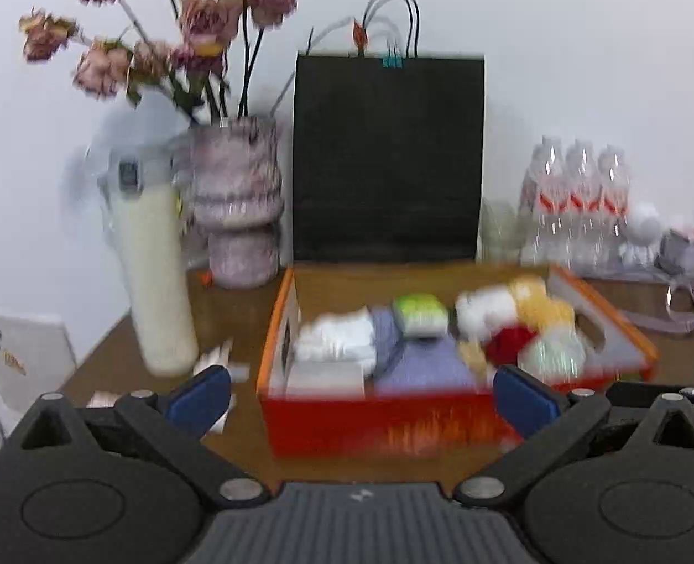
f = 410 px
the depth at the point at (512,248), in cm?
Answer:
About 61.0 cm
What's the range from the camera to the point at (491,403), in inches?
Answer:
About 10.8 in
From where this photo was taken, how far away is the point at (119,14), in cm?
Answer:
About 51.6 cm
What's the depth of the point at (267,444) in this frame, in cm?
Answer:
About 31.4 cm
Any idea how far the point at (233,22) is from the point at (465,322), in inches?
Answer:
About 16.6 in
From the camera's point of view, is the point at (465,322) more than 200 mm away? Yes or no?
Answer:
Yes
